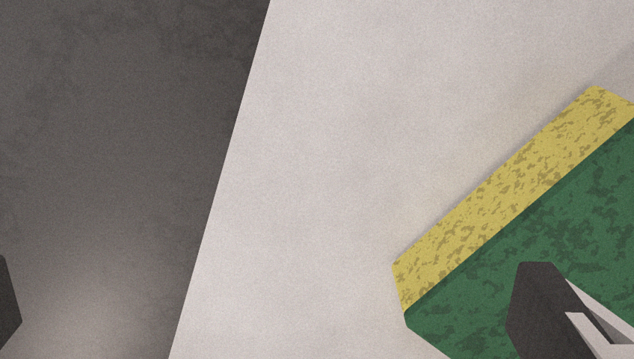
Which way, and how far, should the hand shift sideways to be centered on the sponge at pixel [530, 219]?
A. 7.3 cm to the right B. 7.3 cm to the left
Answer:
A. 7.3 cm to the right
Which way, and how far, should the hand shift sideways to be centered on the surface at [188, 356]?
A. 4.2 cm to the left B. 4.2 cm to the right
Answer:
A. 4.2 cm to the left
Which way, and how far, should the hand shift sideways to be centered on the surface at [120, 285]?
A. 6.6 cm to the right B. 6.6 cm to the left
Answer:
B. 6.6 cm to the left
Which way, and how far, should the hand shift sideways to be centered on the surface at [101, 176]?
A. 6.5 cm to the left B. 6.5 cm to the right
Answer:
A. 6.5 cm to the left
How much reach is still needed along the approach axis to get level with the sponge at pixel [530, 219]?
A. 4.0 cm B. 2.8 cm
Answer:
A. 4.0 cm
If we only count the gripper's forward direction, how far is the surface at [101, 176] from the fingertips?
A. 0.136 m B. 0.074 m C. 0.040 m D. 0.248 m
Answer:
B. 0.074 m
